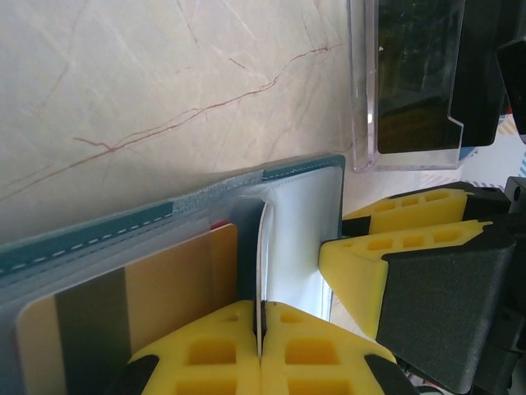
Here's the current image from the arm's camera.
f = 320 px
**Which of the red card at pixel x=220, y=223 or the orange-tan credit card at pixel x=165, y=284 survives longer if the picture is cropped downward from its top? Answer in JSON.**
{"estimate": "the orange-tan credit card"}

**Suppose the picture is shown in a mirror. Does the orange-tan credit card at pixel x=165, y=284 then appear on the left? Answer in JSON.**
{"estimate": "no"}

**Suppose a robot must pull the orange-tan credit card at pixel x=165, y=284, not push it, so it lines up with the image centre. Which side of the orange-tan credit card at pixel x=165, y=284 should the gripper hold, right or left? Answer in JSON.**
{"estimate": "right"}

